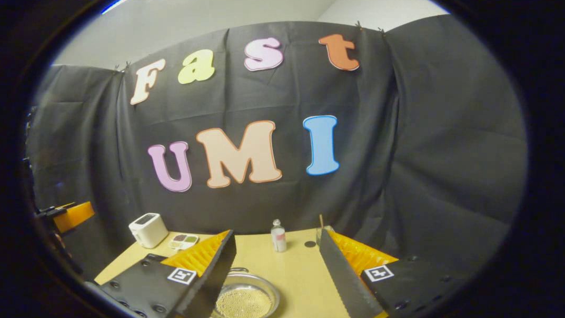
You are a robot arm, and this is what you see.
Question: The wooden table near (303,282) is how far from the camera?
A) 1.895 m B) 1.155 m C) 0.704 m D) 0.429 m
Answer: D)

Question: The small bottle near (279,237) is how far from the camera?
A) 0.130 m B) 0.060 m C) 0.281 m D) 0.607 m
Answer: D)

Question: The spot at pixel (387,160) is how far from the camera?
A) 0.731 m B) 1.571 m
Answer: A)

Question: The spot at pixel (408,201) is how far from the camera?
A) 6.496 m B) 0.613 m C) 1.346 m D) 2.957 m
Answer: B)

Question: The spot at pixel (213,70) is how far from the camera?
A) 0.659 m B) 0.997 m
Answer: A)

